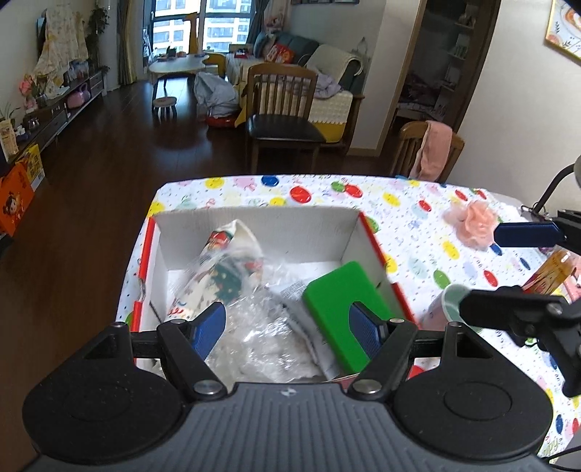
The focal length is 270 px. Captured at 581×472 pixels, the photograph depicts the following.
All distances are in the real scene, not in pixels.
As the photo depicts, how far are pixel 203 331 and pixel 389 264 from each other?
0.40 meters

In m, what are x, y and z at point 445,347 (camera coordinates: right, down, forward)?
(0.052, 0.034, 0.074)

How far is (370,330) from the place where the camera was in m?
0.11

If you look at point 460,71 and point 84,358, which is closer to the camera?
point 84,358

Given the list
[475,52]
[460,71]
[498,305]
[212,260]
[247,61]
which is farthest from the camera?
[247,61]

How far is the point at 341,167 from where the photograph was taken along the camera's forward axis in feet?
6.74

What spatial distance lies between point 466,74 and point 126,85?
466.5cm

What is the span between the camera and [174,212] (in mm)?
311

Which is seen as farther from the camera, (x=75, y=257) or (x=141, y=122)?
(x=141, y=122)

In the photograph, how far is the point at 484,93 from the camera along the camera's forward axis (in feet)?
2.89

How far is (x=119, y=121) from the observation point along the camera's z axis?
7.638 feet

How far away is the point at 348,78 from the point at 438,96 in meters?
1.90

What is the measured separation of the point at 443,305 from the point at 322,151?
2.06 meters

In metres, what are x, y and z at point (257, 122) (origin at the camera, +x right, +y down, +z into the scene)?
(-0.180, -0.723, 1.525)

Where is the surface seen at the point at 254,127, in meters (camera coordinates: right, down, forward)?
(-0.188, -0.665, 1.469)

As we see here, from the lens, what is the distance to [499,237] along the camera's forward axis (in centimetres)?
15.7

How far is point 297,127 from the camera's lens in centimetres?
154.0

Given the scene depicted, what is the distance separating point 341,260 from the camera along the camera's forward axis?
43.1 cm

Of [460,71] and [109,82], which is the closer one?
[460,71]

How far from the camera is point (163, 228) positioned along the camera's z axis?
1.050 feet

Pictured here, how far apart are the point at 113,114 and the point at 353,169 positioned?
273.8cm

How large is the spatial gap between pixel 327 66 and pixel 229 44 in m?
2.73

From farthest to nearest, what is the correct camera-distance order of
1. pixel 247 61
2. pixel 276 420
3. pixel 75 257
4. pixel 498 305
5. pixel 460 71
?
pixel 247 61 > pixel 460 71 > pixel 75 257 > pixel 498 305 > pixel 276 420
